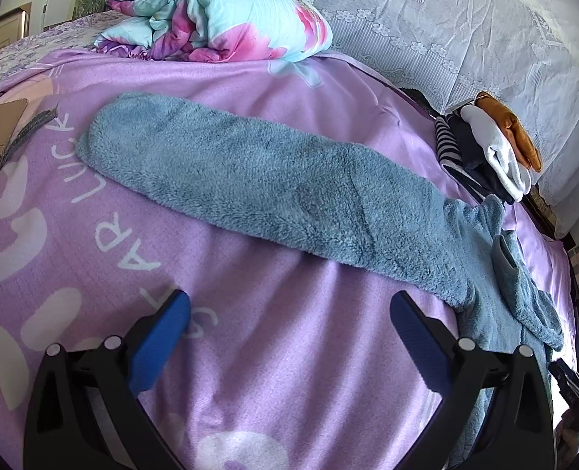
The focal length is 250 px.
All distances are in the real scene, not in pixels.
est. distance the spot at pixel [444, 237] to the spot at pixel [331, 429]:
6.9 in.
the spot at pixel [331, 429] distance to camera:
3.2 in.
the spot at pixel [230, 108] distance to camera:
7.6 in.
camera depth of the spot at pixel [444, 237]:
7.2 in.
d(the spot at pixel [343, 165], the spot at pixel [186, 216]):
4.4 in.
